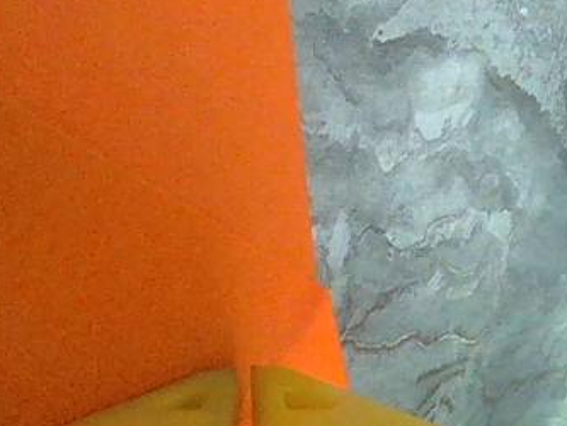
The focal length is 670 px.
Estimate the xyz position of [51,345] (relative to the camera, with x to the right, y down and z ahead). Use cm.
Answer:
(-2.5, 1.4, 7.3)

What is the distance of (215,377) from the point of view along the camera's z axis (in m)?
0.086

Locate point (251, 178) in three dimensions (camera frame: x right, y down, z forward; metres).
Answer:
(-0.004, -0.005, 0.088)

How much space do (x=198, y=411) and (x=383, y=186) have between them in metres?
0.054

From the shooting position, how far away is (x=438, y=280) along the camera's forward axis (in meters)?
0.138

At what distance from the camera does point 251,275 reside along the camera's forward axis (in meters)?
0.092

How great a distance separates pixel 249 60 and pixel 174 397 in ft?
0.138

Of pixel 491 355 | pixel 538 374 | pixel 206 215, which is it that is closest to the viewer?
pixel 206 215

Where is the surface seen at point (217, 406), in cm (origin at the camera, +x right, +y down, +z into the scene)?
(-0.8, 2.2, 7.8)

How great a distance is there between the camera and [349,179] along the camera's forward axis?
10.8cm

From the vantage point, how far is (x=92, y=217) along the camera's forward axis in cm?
7.2

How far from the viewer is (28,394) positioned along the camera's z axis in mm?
72

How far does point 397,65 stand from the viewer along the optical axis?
4.33 inches

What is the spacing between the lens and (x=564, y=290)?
7.79 inches

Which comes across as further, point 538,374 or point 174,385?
point 538,374

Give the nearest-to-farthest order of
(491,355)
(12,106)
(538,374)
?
(12,106)
(491,355)
(538,374)

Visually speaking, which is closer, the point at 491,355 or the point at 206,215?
the point at 206,215

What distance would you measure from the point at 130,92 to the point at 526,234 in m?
0.124

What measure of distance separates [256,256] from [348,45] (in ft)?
0.113

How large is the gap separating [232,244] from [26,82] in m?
0.036

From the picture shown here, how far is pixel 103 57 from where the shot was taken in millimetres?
67
